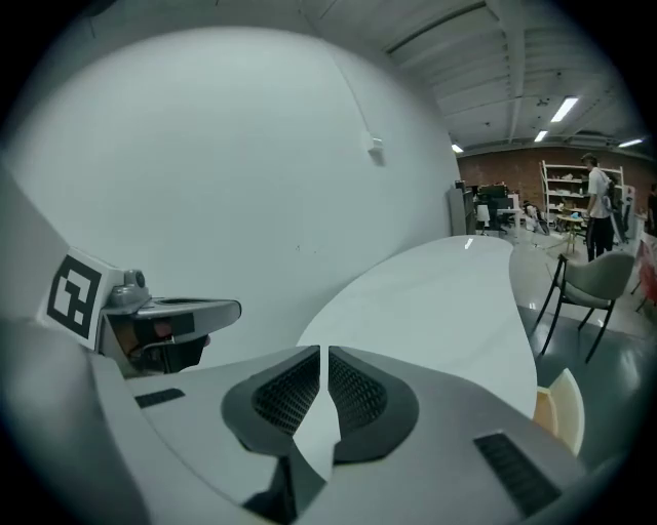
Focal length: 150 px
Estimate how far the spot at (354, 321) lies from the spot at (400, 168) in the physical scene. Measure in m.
0.893 meters.
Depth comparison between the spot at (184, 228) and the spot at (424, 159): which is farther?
The spot at (424, 159).
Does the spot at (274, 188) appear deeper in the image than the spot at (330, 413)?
Yes.
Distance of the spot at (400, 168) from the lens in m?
0.769 meters.
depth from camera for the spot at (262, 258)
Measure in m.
0.459 meters.
